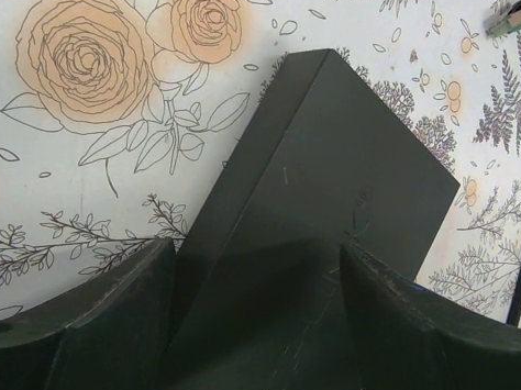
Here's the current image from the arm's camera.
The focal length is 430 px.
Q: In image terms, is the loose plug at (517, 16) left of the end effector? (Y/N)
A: N
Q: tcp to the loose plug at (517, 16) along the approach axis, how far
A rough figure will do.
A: Roughly 0.14 meters ahead of the tips.
